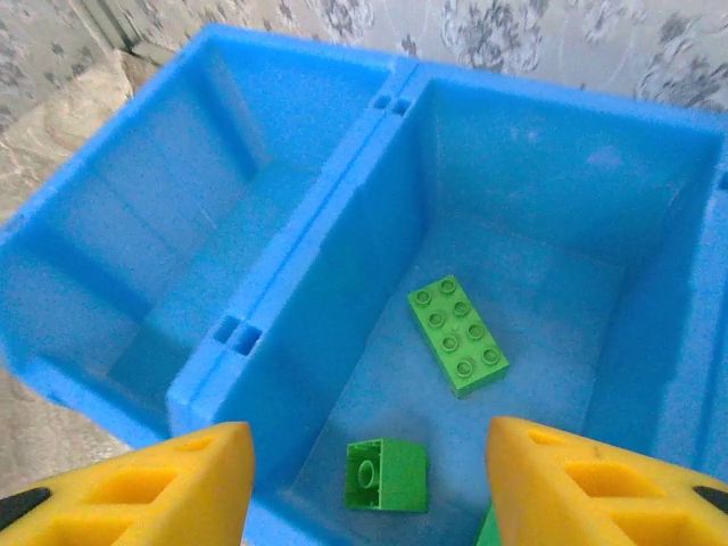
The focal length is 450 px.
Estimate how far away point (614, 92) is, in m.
0.235
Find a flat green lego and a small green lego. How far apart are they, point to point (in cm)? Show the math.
Flat green lego: at (457, 336), depth ~ 25.0 cm
Small green lego: at (387, 474), depth ~ 21.0 cm
Gap in the image plane ~ 7.3 cm
Depth gap = 25.0 - 21.0 = 4.0 cm
Straight-line distance = sqrt(gap in the image plane**2 + depth gap**2) = sqrt(7.3**2 + 4.0**2) = 8.3 cm
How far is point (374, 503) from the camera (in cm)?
21.1
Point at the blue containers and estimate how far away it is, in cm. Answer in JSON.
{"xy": [341, 216], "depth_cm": 19.3}
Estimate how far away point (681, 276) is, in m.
0.165
